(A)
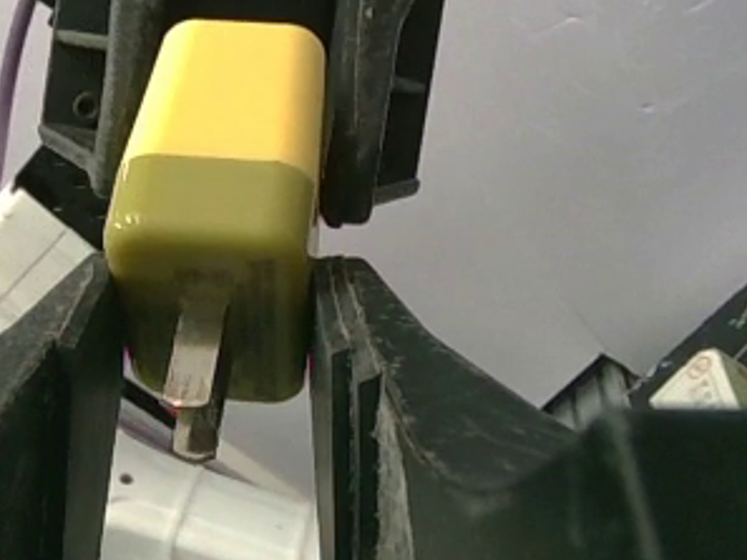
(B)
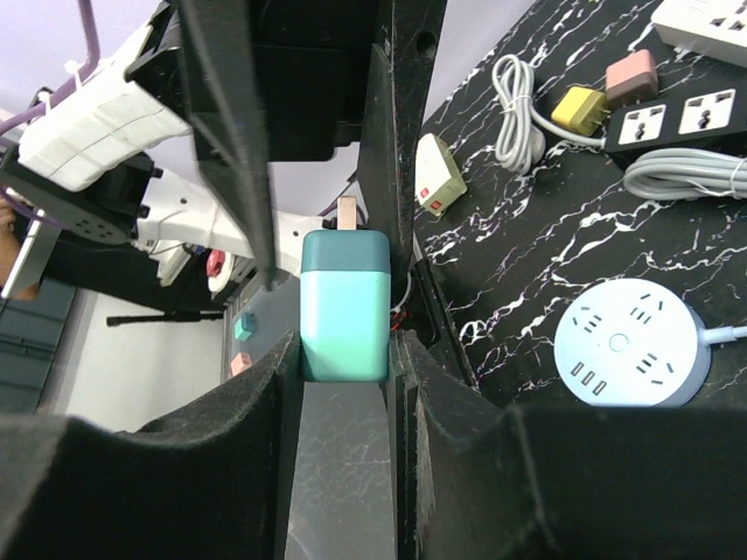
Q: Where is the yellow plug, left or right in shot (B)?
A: right
